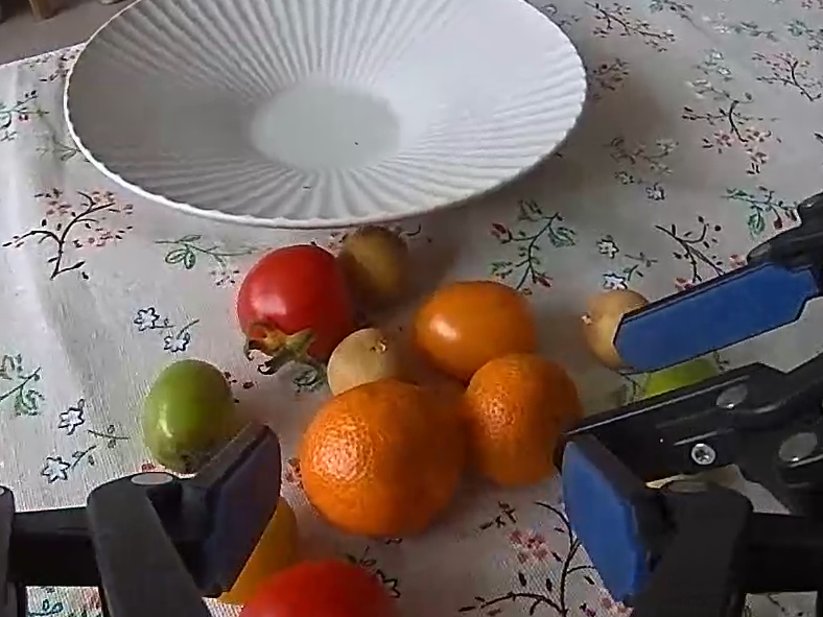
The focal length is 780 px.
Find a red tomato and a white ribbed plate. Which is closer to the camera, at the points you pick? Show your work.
Red tomato: pixel (296, 309), depth ≈ 23.1 cm
White ribbed plate: pixel (296, 88), depth ≈ 34.8 cm
Compare the depths: 23.1 < 34.8
Closer to the camera: red tomato
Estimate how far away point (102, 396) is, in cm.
23.0
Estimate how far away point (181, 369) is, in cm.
21.5
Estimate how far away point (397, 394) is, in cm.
19.7
